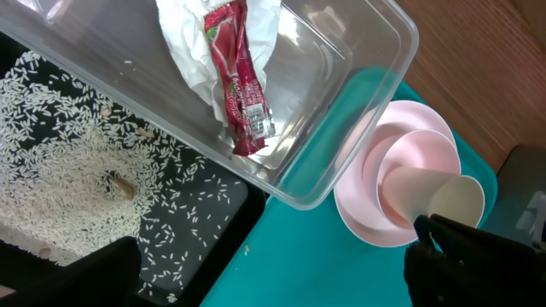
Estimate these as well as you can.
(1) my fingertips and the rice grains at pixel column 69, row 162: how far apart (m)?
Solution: The gap is 0.255 m.
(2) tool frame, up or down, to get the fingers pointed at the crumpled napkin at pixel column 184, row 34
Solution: In the gripper's own frame, the vertical direction toward the crumpled napkin at pixel column 184, row 34 is up.
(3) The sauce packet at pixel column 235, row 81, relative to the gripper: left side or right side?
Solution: Looks like left.
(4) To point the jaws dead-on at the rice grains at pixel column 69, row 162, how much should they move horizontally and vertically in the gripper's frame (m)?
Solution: To line the gripper up with the rice grains at pixel column 69, row 162 in its own frame, it should move 0.193 m left and 0.049 m down.
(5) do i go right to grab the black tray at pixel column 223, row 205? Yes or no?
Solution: no
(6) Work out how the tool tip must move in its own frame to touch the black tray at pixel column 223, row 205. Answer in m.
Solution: The hand-frame displacement from the fingertips to the black tray at pixel column 223, row 205 is 0.056 m left, 0.114 m down and 0.181 m forward.
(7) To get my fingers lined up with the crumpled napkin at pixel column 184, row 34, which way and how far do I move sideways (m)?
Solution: For the crumpled napkin at pixel column 184, row 34: 0.079 m left.
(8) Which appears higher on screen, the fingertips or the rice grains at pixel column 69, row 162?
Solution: The rice grains at pixel column 69, row 162 is higher in the picture.
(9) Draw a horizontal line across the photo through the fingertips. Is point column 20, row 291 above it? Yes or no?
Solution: No.
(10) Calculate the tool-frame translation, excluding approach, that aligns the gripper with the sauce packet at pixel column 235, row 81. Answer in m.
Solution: The sideways and vertical offset from the gripper's axis to the sauce packet at pixel column 235, row 81 is 0.035 m left and 0.022 m up.
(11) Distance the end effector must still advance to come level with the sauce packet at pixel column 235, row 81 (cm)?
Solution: Approximately 18.0 cm.
